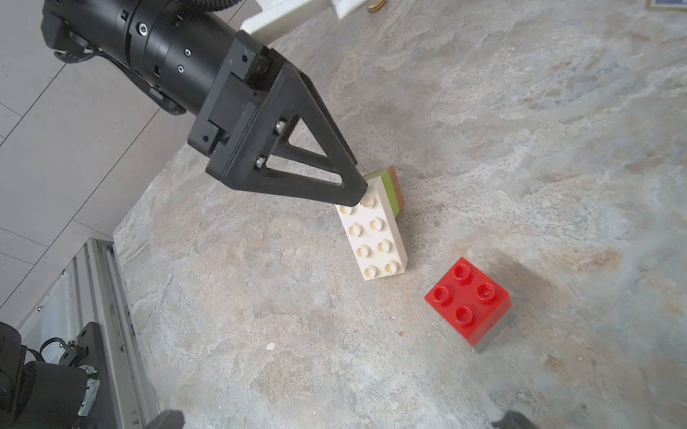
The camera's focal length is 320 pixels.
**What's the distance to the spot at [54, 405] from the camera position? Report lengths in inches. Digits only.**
12.5

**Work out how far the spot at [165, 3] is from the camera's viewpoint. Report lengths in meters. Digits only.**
0.187

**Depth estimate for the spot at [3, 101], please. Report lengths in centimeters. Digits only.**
47.6

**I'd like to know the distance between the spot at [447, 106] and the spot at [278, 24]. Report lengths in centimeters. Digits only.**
17.0

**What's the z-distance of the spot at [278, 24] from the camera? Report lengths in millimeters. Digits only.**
196

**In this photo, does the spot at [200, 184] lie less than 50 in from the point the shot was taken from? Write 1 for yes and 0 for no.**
1

